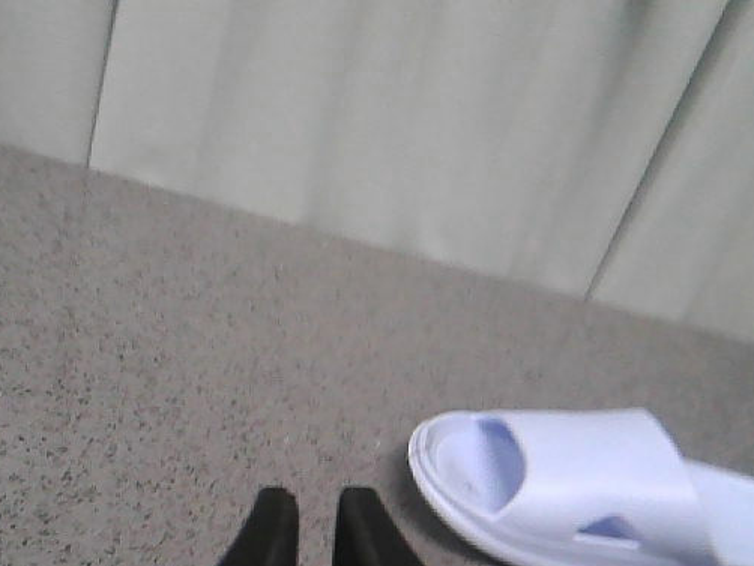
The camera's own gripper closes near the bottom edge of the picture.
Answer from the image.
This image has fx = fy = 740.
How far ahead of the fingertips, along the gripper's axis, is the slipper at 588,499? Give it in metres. Something like 0.187m.
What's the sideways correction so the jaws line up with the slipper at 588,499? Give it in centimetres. It's 12.3cm right.
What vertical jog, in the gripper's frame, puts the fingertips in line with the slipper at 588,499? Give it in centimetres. It's 11.6cm down in the gripper's frame.
